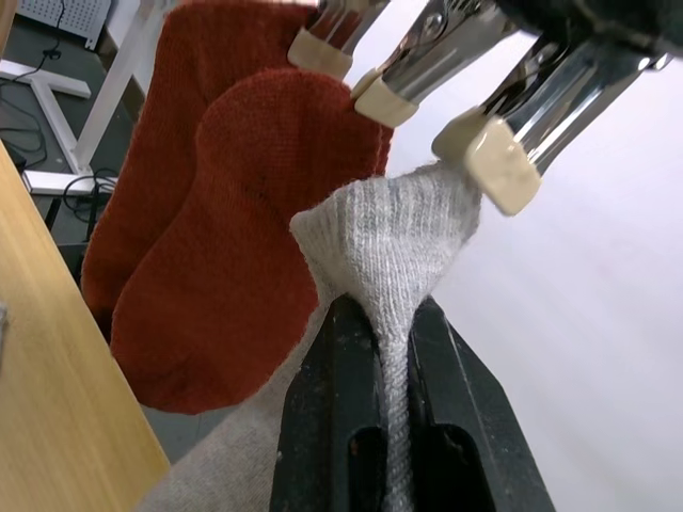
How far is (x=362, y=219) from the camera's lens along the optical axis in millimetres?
81

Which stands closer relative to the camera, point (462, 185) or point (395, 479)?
point (395, 479)

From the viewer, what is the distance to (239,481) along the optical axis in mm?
83

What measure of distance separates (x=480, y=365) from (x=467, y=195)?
0.126ft

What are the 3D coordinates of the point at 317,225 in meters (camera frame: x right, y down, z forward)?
(-0.005, -0.005, 0.086)

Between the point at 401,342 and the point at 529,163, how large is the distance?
0.174 feet

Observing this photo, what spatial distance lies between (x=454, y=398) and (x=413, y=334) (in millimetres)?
13

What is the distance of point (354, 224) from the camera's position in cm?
8.0

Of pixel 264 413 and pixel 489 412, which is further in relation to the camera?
pixel 264 413

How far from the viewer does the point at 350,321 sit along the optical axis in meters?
0.073

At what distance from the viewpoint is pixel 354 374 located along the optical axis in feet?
0.209

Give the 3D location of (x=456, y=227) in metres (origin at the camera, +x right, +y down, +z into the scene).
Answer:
(0.024, -0.005, 0.088)

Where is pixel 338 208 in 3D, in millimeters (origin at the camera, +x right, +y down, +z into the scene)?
(-1, -9, 83)

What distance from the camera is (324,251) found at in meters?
0.084

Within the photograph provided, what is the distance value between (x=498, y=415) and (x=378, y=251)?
0.111 ft

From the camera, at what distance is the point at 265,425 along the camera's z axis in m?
0.089

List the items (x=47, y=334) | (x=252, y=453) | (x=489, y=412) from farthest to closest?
(x=47, y=334)
(x=252, y=453)
(x=489, y=412)

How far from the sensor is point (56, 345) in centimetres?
24.5

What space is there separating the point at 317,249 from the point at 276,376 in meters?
0.032

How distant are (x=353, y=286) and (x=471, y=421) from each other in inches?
1.17

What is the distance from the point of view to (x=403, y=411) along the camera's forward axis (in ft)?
0.215

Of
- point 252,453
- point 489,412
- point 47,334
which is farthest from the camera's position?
point 47,334
